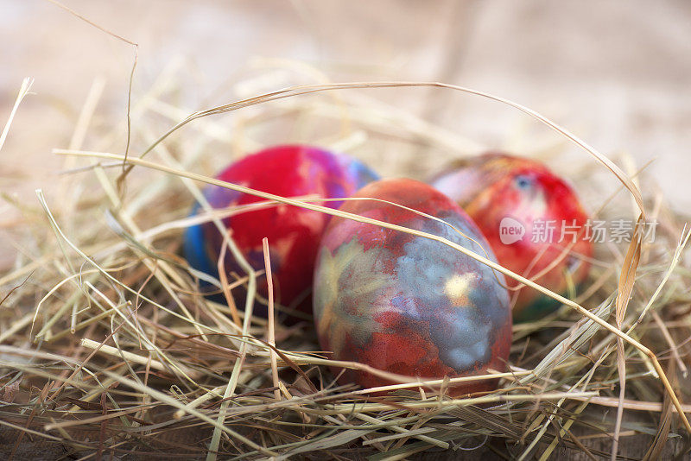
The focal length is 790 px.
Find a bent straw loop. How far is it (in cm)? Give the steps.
Position in the image: (395, 85)
Endpoints: (170, 129), (628, 176)
Apparent size = sqrt((628 - 170)^2 + (176 - 129)^2) = 460 px
True size: about 10.5 cm
Depth = focal length * true size / apparent size = 790 * 10.5 / 460 = 18.0 cm
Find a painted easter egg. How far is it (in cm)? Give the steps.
Position in the image: (410, 290)
Endpoints: (341, 207), (491, 387)
Apparent size = sqrt((491 - 341)^2 + (387 - 207)^2) = 234 px
True size: about 5.4 cm
Depth = focal length * true size / apparent size = 790 * 5.4 / 234 = 18.2 cm
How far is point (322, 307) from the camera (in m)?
0.189
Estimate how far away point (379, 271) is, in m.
0.181
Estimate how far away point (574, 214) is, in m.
0.221
